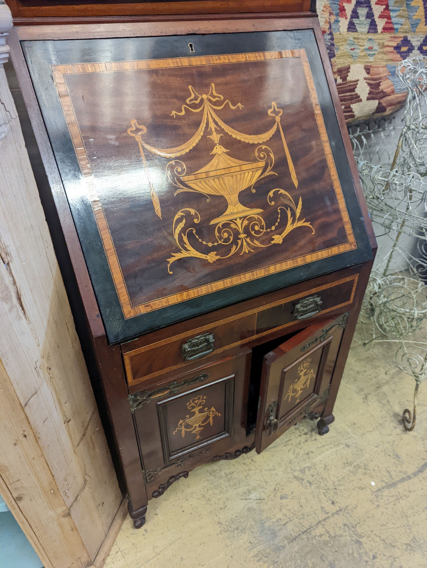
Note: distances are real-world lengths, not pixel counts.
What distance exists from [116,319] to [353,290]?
2.77ft

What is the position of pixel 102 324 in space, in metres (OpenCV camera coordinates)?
(-0.27, 0.10, 0.87)

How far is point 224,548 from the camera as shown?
52.2 inches

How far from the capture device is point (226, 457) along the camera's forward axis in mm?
1458

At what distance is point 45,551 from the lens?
1119 mm

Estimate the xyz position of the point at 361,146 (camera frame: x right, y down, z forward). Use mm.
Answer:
(863, -800, 2080)

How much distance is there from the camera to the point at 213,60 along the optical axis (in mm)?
1028

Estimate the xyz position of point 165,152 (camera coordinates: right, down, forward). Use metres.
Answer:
(-0.13, -0.36, 0.97)

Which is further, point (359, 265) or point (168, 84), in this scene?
point (359, 265)

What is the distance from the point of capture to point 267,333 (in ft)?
3.85

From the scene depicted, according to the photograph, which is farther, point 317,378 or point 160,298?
point 317,378

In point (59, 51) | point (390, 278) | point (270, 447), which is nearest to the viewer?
point (59, 51)

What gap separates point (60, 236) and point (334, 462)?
149cm

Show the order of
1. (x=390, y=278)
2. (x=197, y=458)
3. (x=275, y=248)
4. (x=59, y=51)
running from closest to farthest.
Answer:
(x=59, y=51) < (x=275, y=248) < (x=197, y=458) < (x=390, y=278)

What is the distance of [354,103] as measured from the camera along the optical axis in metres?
1.74

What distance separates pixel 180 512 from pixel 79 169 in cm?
134

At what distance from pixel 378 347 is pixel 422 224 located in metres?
0.97

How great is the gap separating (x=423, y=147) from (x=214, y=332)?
4.58 feet

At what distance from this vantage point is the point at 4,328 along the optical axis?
78 cm

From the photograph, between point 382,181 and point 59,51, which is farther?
point 382,181

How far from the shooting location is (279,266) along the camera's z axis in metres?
1.08

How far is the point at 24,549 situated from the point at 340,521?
116cm

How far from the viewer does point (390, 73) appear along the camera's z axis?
5.78 feet
